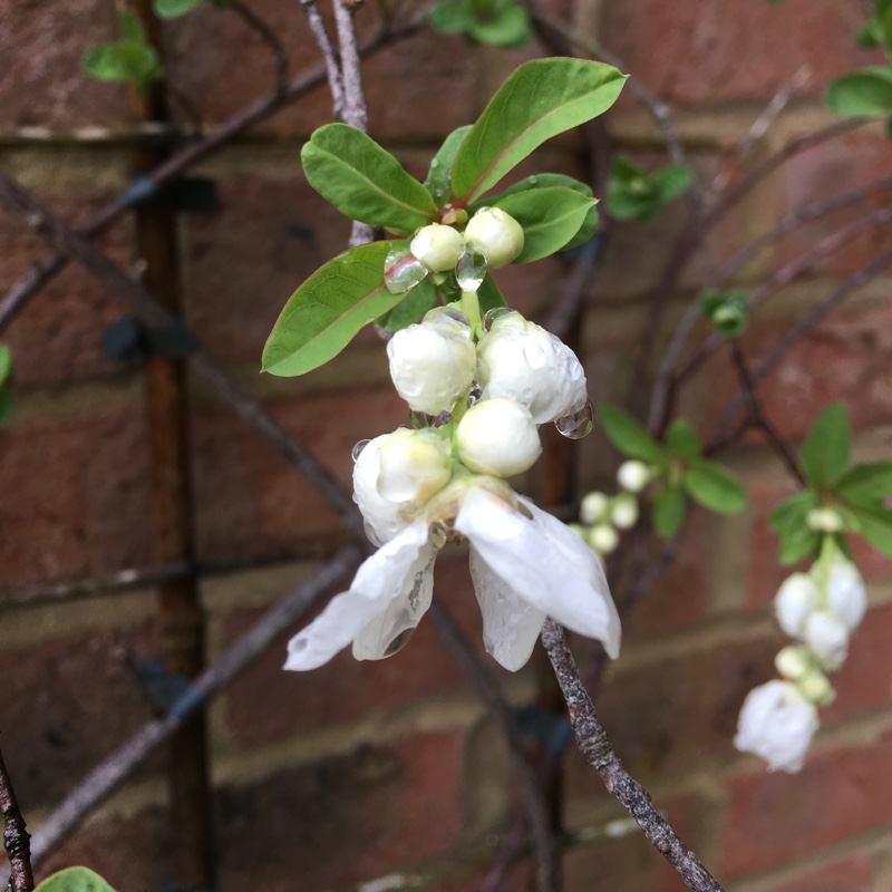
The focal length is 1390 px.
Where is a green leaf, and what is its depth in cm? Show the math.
Location: (531, 118)
Edges: (453, 178), (607, 65)
Span in the image = sqrt((607 - 453)**2 + (178 - 65)**2) = 191 px
Real span ~ 3.5 cm
Distance = focal length * real span / span in the image = 1390 * 3.5 / 191 = 25.5 cm
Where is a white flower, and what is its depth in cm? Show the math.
Location: (500, 578)
Edges: (289, 645), (597, 561)
Span in the image = sqrt((597 - 289)**2 + (645 - 561)**2) = 319 px
Real span ~ 5.0 cm
Distance = focal length * real span / span in the image = 1390 * 5.0 / 319 = 21.8 cm
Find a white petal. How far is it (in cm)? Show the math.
Location: (542, 564)
Edges: (466, 497), (618, 631)
Span in the image = sqrt((618 - 466)**2 + (631 - 497)**2) = 203 px
Real span ~ 3.1 cm
Distance = focal length * real span / span in the image = 1390 * 3.1 / 203 = 21.2 cm
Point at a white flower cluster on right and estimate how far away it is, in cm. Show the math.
Location: (805, 661)
Edges: (769, 768), (841, 554)
Span in the image = sqrt((841 - 769)**2 + (768 - 554)**2) = 226 px
Real span ~ 6.4 cm
Distance = focal length * real span / span in the image = 1390 * 6.4 / 226 = 39.4 cm
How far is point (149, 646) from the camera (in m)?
0.463
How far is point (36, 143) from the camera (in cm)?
40.1
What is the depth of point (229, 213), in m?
0.439
